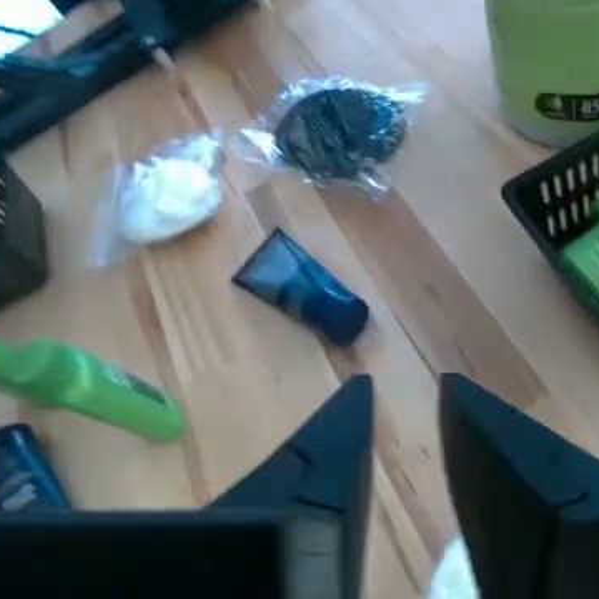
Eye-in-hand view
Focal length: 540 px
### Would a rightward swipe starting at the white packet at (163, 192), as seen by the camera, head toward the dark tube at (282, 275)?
yes

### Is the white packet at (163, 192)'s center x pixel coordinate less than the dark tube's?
yes

